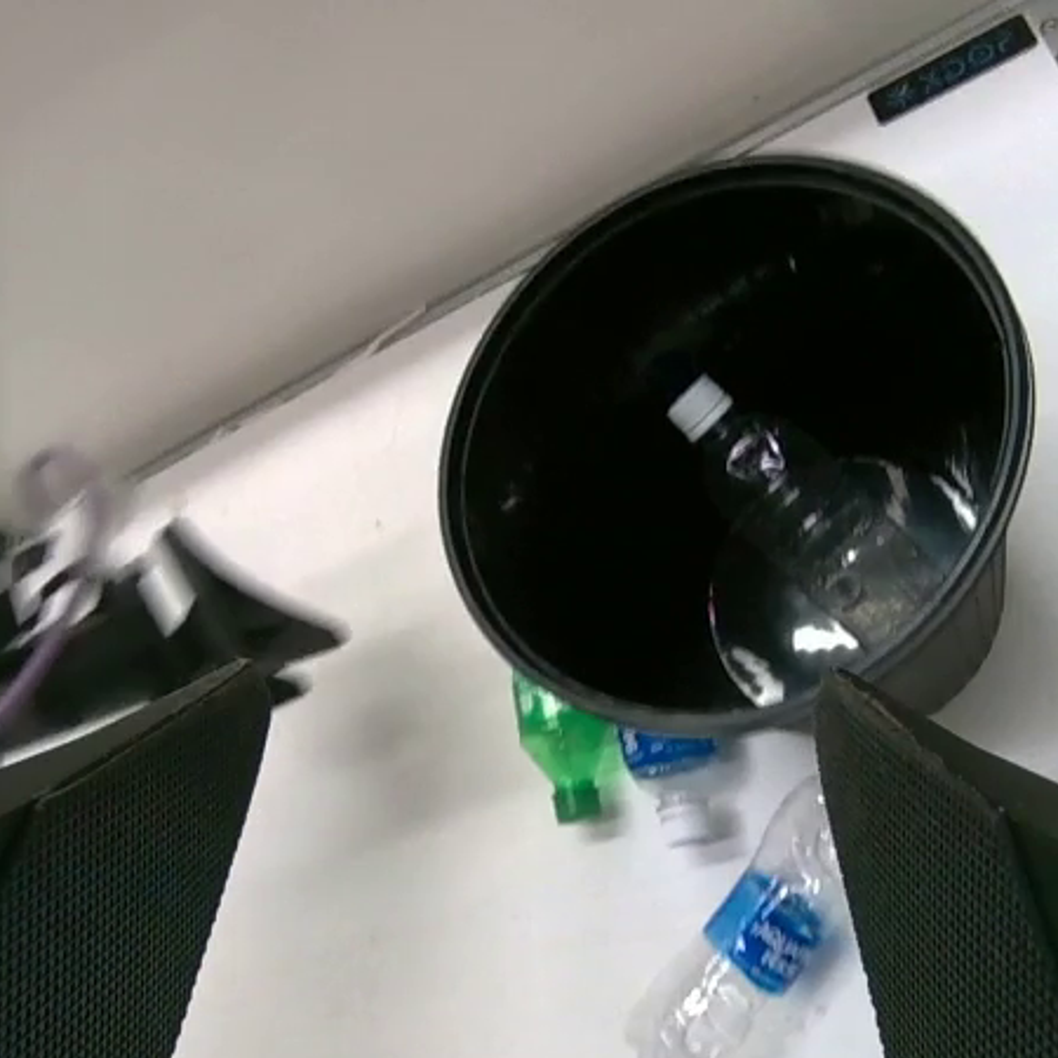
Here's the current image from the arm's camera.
Q: is the blue label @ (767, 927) more than 10 centimetres across
1: Yes
2: No
A: 2
Q: Given the location of the blue label @ (767, 927), what camera-frame translation (left/right, up/down, forward/back) would bring the white cap @ (704, 400) to it?
1: 4 centimetres to the right / 28 centimetres down / 1 centimetre forward
2: 4 centimetres to the left / 28 centimetres down / 1 centimetre forward
3: 4 centimetres to the left / 28 centimetres up / 1 centimetre forward
4: 4 centimetres to the right / 28 centimetres up / 1 centimetre forward
A: 1
